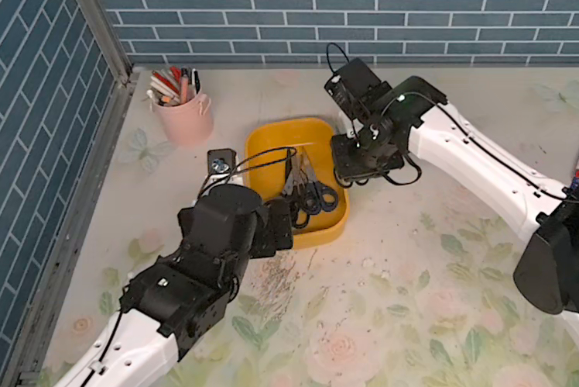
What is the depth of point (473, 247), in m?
0.969
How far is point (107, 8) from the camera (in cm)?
114.3
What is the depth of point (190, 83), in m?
1.050
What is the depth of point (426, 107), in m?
0.662
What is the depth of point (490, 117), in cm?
114.8
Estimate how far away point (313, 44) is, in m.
1.226
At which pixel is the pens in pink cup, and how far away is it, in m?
(174, 86), 1.064 m
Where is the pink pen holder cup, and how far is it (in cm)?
(190, 123), 107.1 cm
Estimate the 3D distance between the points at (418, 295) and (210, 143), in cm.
49.3
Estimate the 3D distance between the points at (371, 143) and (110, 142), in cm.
68.0
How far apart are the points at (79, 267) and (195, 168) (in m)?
0.250
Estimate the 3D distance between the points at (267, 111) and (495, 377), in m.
0.643
